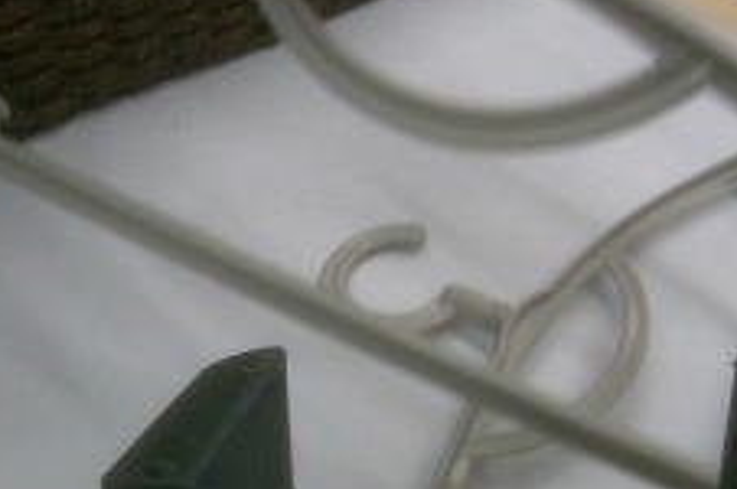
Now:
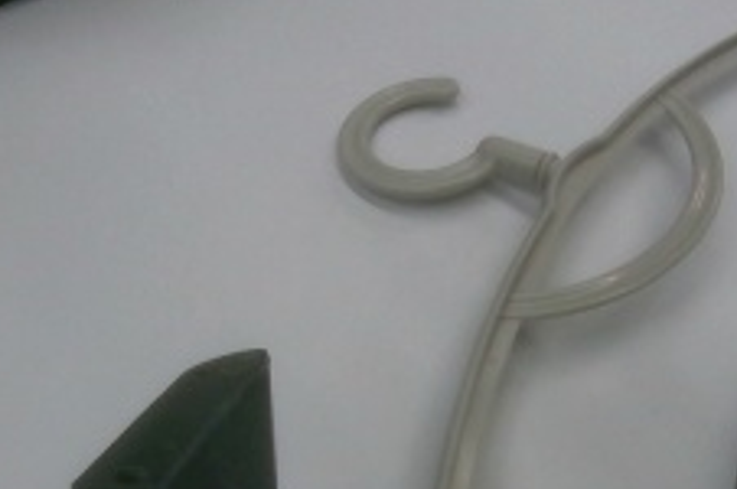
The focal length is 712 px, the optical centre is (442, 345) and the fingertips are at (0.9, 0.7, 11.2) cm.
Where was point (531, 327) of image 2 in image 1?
[481, 467]
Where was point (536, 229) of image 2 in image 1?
[492, 369]
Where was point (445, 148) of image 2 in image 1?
[412, 292]
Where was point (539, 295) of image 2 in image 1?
[490, 435]
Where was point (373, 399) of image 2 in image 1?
out of view
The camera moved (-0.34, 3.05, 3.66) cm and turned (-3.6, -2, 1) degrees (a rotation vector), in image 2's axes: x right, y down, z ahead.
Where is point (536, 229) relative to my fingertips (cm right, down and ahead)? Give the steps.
Same point in image 1: (492, 369)
Lens distortion: small
Corrected for the turn = (492, 369) rotated by (3.6, 2, -1) degrees = (517, 323)
Disparity in y = 323 - 229 = 94 px
Pixels from centre = 323 - 345 = -22 px
Depth = (focal length * move down - pixels from centre * move ahead) / disparity = (712 * 3.05 - (-22) * 3.66) / 94 = (2171.6 - (-80.52)) / 94 = 2252.12 / 94 = 24.0 cm
Right of the camera = (x - centre x) * depth / focal length = (536 - 442) * 24.0 / 712 = 3.2 cm
Down from the camera = (y - centre y) * depth / focal length = (229 - 345) * 24.0 / 712 = -3.9 cm
Offset = (right, down, depth) - fingertips = (3.2, -3.9, 24.0) - (0.9, 0.7, 11.2) = (2.3, -4.6, 12.8) cm
Between the fingers? no
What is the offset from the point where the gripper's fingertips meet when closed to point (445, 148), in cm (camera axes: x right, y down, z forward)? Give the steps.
Same point in image 1: (412, 292)
Lens distortion: small
Corrected for the turn = (412, 292) rotated by (3.6, 2, -1) degrees = (435, 247)
Disparity in y = 247 - 148 = 99 px
Pixels from centre = 247 - 345 = -98 px
Depth = (focal length * move down - pixels from centre * move ahead) / disparity = (712 * 3.05 - (-98) * 3.66) / 99 = (2171.6 - (-358.68)) / 99 = 2530.28 / 99 = 25.6 cm
Right of the camera = (x - centre x) * depth / focal length = (445 - 442) * 25.6 / 712 = 0.1 cm
Down from the camera = (y - centre y) * depth / focal length = (148 - 345) * 25.6 / 712 = -7.1 cm
Offset = (right, down, depth) - fingertips = (0.1, -7.1, 25.6) - (0.9, 0.7, 11.2) = (-0.8, -7.8, 14.4) cm
Between the fingers? no
